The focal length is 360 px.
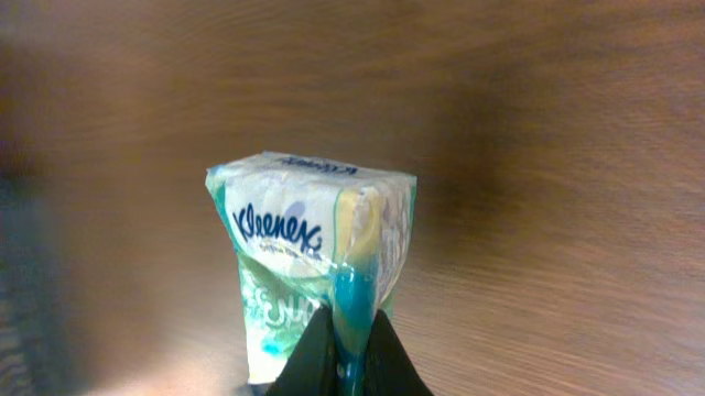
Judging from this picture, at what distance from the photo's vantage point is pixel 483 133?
0.368 feet

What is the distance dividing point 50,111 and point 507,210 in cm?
48.7

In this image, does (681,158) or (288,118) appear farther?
(288,118)

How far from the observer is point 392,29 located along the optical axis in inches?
4.92

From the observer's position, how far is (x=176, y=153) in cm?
23.5

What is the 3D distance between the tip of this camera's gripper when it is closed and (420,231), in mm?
51

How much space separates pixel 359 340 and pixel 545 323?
6.7 centimetres

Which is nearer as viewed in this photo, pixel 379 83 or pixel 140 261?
pixel 379 83

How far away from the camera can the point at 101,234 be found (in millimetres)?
358

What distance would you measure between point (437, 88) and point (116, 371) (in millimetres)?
479

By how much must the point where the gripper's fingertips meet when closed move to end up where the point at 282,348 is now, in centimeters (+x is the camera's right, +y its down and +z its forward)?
(-1.9, 0.9, 0.8)

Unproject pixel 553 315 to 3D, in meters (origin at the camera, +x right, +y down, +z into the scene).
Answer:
(0.062, 0.036, 0.109)

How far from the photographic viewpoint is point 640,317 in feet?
0.312

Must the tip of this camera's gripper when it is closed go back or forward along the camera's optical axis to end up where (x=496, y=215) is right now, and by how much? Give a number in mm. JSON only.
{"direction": "forward", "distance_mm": 19}

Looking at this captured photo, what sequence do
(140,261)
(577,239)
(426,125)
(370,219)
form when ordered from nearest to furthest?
(370,219) < (577,239) < (426,125) < (140,261)

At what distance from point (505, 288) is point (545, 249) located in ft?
0.063

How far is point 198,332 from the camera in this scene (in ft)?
0.854

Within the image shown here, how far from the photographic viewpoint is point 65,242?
0.452m

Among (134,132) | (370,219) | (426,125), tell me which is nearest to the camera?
(370,219)

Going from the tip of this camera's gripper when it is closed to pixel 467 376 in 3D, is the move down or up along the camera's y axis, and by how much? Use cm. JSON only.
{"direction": "down", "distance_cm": 3.1}

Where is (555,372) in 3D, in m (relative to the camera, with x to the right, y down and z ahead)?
(0.065, 0.055, 0.111)

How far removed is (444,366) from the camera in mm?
136

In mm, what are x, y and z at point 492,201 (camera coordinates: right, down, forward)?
(46, 2, 114)

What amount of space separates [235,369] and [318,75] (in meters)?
0.197

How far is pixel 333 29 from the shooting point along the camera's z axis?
141mm

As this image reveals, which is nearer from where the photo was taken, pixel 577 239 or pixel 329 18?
pixel 577 239

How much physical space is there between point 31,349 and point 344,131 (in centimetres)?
55.1
